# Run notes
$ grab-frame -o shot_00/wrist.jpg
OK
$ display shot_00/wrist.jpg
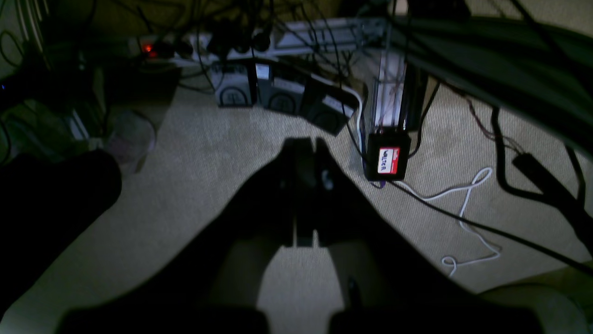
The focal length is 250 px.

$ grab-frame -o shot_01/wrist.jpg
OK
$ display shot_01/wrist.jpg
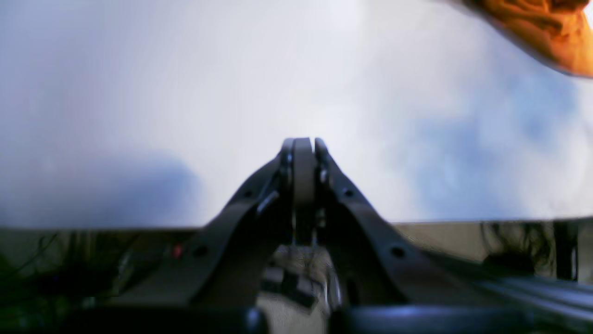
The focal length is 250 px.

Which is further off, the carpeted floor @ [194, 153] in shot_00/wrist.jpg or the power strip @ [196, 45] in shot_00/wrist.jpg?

the carpeted floor

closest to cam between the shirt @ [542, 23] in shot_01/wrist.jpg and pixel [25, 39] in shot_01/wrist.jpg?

pixel [25, 39] in shot_01/wrist.jpg

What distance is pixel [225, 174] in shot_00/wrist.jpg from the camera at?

85.5 cm

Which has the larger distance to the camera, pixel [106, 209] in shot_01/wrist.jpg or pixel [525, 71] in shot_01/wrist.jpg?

pixel [525, 71] in shot_01/wrist.jpg

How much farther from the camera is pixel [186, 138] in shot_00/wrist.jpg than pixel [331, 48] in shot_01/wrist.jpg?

56.9 cm

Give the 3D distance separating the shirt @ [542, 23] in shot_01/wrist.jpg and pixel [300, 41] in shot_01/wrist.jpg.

24.3 cm

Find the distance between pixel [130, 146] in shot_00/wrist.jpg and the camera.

76.1 cm

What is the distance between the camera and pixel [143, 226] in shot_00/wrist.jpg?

99.6 cm

